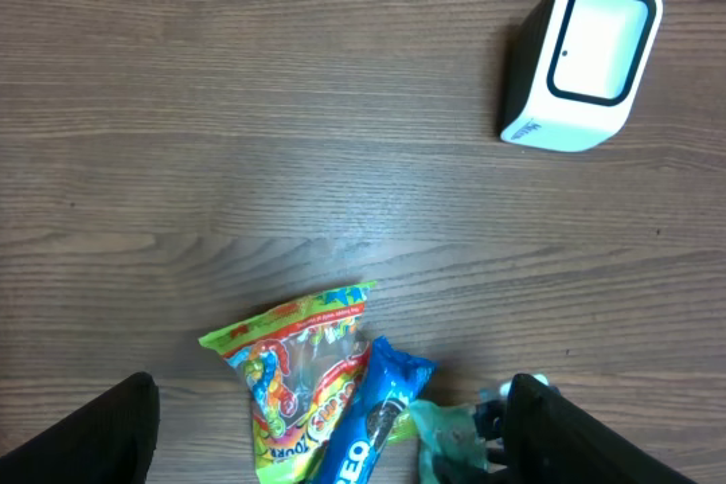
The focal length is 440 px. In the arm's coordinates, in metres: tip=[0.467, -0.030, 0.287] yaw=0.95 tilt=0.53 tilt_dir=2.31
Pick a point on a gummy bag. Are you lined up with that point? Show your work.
Gummy bag: at (295, 350)
Where the gripper would land: (283, 302)
Offset right in the image ≈ 0.008 m
Offset up in the image ≈ -0.034 m
Image right, in the arm's axes = (cos(yaw), sin(yaw)) = (cos(0.95), sin(0.95)) = (0.582, 0.813)
Image up, in the arm's axes = (-sin(yaw), cos(yaw)) = (-0.813, 0.582)
Move = offset right × image right + offset up × image up = 0.008 × (0.582, 0.813) + (-0.034) × (-0.813, 0.582) = (0.032, -0.013) m
Goal = tip + move = (0.467, -0.030) + (0.032, -0.013) = (0.499, -0.043) m
Length of the move = √(0.032² + (-0.013)²) = 0.035 m
Lined up (within 0.02 m)? 0.035 ≥ 0.02, so no
